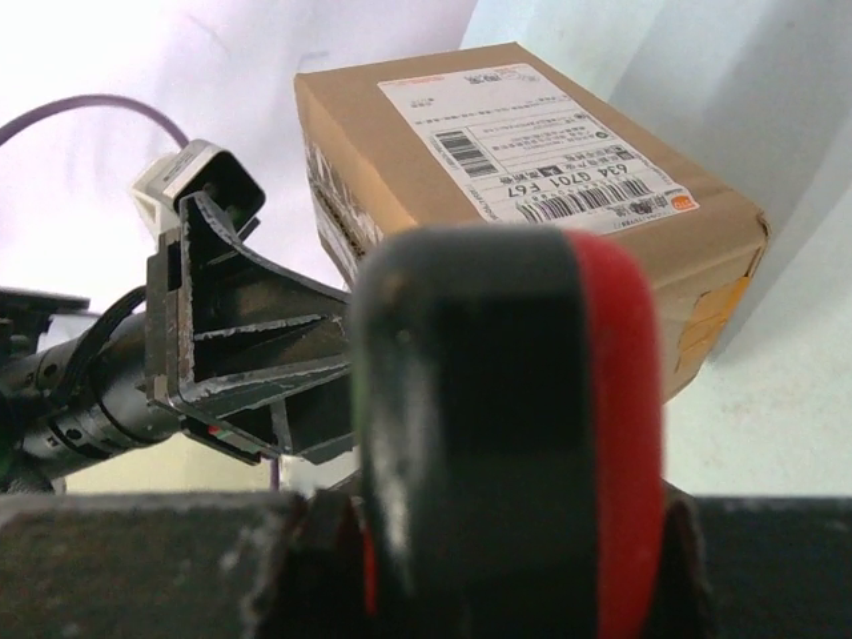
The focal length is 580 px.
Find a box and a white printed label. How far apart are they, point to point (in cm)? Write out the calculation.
Box: pixel (461, 139), depth ~ 22.2 cm
White printed label: pixel (542, 167), depth ~ 21.2 cm
Gap in the image plane ~ 3.4 cm
Depth gap = 22.2 - 21.2 = 1.0 cm
Straight-line distance = sqrt(gap in the image plane**2 + depth gap**2) = sqrt(3.4**2 + 1.0**2) = 3.5 cm
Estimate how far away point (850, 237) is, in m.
0.22
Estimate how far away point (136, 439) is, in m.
0.24
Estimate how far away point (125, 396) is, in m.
0.23
